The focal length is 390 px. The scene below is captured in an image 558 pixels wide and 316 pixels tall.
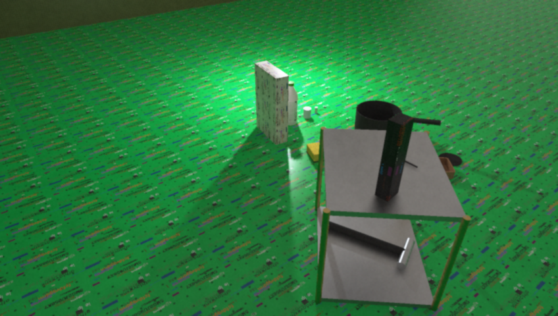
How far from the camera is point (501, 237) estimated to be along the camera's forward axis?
1.264 meters

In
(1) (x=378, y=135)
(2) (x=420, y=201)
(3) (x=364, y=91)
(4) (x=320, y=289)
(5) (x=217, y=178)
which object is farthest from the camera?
(3) (x=364, y=91)

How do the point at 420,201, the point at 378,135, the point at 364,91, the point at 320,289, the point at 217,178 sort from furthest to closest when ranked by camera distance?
the point at 364,91 → the point at 217,178 → the point at 378,135 → the point at 320,289 → the point at 420,201

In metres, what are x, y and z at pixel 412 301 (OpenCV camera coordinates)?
(0.357, 0.382, 1.050)

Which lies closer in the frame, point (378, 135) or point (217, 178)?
point (378, 135)

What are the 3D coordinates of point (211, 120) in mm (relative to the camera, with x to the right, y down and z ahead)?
(-326, -180, 1901)

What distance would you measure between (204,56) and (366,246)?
187.1 cm

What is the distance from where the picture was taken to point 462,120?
6.284 ft

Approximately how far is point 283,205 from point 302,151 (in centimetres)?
35.8

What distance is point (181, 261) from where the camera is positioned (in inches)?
46.41

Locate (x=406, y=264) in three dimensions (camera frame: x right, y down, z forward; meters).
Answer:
(0.369, 0.308, 1.135)

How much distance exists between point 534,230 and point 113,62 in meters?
2.428

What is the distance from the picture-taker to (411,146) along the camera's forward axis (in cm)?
110.6

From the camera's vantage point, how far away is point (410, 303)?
41.15 inches

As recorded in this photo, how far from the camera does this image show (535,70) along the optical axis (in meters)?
2.448

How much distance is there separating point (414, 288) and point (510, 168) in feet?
2.670

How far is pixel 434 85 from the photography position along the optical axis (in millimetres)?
2252

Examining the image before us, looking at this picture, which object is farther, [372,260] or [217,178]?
[217,178]

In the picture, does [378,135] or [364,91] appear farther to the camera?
[364,91]

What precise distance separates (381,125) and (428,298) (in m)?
0.809

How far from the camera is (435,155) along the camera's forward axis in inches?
42.16

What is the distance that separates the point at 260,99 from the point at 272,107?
0.105 m

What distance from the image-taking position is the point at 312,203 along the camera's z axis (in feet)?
4.601
